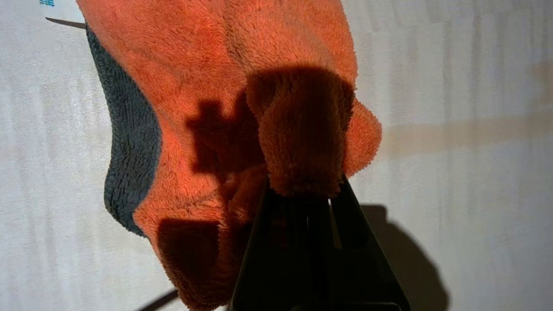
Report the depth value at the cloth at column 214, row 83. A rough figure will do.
about 0.14 meters
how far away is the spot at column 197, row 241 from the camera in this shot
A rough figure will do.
about 0.13 meters
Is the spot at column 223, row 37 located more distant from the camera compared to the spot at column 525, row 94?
no
